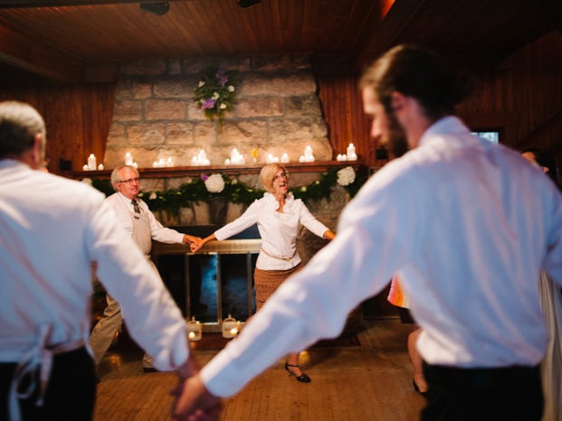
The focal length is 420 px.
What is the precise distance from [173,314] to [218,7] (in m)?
3.12

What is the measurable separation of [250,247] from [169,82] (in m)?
2.20

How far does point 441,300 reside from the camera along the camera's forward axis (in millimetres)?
940

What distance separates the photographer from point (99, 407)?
119 inches

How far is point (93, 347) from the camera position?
341 centimetres

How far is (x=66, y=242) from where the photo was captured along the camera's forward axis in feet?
3.85

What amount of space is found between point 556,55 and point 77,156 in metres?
6.29

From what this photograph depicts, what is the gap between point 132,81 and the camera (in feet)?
16.5

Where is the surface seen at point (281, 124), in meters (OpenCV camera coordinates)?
(0.00, -1.02, 4.99)

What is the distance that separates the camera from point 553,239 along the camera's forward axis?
42.6 inches

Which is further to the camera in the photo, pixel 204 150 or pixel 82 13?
pixel 204 150

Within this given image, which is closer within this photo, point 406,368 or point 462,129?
point 462,129

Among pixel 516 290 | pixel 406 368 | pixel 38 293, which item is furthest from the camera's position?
pixel 406 368

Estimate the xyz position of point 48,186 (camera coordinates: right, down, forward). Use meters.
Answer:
(-0.66, -0.07, 1.19)

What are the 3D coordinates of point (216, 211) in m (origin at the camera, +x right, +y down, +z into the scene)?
(-0.74, 0.02, 4.83)

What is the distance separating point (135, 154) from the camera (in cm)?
502

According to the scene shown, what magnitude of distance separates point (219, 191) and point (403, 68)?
372 centimetres

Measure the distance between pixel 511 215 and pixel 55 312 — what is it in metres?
1.20

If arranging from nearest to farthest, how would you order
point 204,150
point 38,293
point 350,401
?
point 38,293 → point 350,401 → point 204,150

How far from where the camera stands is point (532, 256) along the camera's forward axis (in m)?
0.98

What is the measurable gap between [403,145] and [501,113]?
16.7 ft

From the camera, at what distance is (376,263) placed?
94 centimetres

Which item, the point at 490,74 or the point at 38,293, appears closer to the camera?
the point at 38,293
